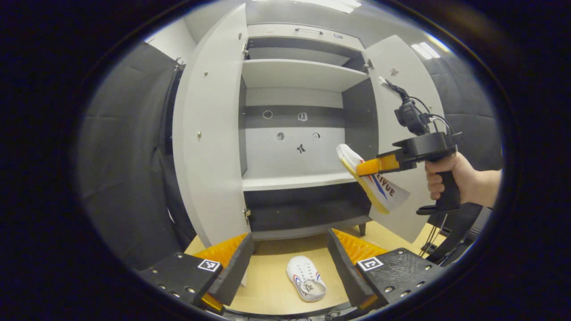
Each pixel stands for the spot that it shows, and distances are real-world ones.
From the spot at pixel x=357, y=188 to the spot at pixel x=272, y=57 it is 818 mm.
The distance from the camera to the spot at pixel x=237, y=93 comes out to 324 mm.
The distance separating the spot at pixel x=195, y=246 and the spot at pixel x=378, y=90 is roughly 1068 mm.
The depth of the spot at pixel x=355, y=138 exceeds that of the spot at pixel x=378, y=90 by 195 mm.
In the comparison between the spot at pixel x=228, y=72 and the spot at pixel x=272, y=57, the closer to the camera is the spot at pixel x=228, y=72.
